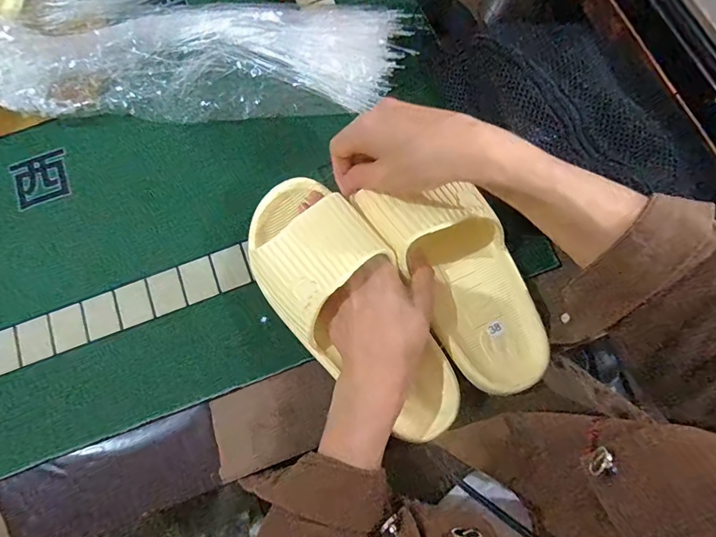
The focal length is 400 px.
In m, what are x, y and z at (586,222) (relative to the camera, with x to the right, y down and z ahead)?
(0.139, -0.028, 0.251)

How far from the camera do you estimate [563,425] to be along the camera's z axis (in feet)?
0.895

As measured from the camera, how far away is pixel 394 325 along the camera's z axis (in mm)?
294

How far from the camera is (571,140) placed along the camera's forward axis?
16.35 inches

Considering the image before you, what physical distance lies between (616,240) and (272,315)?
26.2 centimetres

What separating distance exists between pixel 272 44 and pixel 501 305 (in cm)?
33.7

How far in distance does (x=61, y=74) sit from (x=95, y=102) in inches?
1.54

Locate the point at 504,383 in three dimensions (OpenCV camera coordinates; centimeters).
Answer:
(11.6, 9.2, 32.4)

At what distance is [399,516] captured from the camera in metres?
0.264

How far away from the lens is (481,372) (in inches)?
12.93

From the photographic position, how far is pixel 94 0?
0.429 metres

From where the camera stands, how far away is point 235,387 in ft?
1.120

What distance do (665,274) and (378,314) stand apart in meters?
0.174

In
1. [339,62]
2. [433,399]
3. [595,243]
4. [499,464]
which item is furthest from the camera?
[339,62]

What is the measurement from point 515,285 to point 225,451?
0.278 meters

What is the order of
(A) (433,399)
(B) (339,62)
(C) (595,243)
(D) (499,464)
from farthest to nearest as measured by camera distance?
(B) (339,62) > (A) (433,399) > (D) (499,464) > (C) (595,243)

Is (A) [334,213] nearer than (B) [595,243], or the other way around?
(B) [595,243]

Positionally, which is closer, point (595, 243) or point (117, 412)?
point (595, 243)

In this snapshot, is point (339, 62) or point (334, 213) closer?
point (334, 213)

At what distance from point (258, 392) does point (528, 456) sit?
21.4cm

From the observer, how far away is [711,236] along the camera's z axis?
0.237 m

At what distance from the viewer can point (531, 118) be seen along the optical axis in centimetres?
43.2

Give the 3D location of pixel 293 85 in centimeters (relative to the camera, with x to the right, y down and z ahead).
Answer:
(-6.5, -18.3, 39.8)
